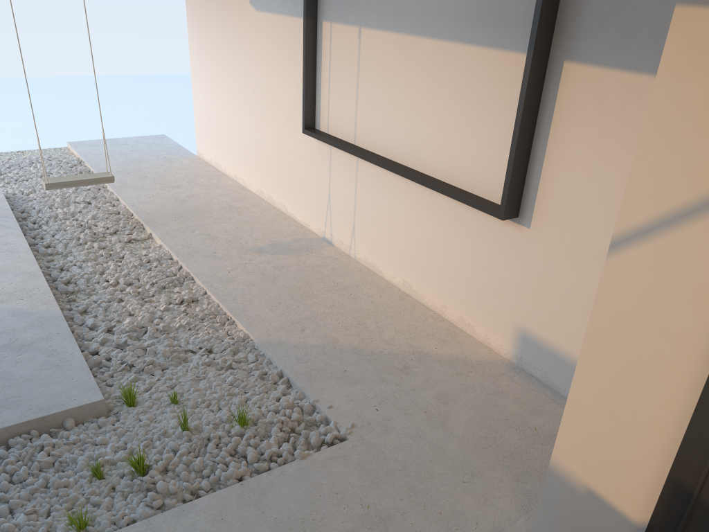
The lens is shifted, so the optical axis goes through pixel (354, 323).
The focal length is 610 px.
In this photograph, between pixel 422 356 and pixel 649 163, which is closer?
pixel 649 163

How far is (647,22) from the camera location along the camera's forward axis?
223cm

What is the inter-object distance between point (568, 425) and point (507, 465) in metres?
0.68

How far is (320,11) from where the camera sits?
3.91 metres

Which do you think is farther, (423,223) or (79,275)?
(79,275)

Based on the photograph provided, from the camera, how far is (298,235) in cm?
463

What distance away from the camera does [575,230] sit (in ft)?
8.85

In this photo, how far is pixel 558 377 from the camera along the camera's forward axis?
9.78ft

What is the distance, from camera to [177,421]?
267 centimetres

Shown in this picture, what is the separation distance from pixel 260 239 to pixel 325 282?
2.78 feet

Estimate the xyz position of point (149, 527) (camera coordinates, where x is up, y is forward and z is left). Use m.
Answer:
(-0.72, 2.15, 0.72)

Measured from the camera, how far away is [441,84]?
3.16 metres

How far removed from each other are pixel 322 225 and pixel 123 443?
2476mm

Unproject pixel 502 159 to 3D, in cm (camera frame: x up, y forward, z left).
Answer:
(79, 293, -71)

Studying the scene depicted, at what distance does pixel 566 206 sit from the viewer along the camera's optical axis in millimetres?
2709

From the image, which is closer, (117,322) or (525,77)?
(525,77)

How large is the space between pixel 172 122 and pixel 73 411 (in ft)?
30.9

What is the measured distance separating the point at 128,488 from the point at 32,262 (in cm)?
214

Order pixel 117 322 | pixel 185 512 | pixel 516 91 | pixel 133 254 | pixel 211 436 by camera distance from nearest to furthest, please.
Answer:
pixel 185 512 → pixel 211 436 → pixel 516 91 → pixel 117 322 → pixel 133 254

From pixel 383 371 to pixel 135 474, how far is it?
49.8 inches

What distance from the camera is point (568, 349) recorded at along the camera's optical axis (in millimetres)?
2890

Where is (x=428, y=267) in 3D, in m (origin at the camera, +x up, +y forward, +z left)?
(0.33, 3.63, -0.44)

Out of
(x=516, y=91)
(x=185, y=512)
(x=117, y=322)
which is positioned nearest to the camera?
(x=185, y=512)
